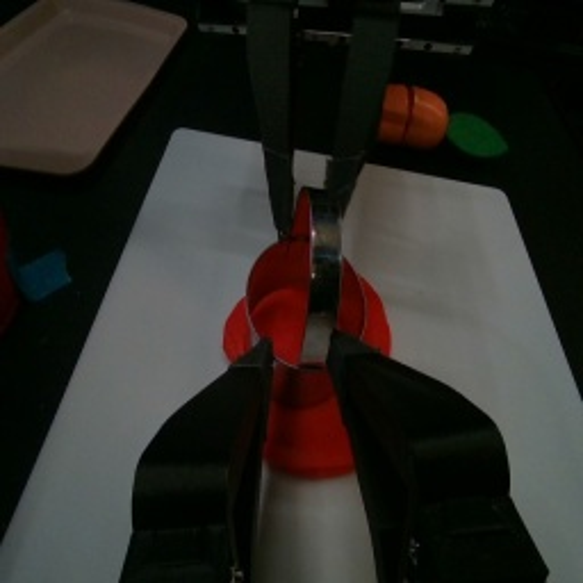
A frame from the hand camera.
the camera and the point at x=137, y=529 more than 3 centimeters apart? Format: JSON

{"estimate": true}

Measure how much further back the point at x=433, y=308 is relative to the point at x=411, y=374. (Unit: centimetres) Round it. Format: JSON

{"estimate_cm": 12}

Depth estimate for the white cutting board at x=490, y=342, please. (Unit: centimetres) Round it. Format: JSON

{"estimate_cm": 21}

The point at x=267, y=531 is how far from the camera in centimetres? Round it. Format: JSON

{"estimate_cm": 15}

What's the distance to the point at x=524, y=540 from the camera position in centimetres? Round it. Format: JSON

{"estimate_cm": 7}

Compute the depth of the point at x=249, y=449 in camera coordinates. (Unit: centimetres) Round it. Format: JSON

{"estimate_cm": 10}

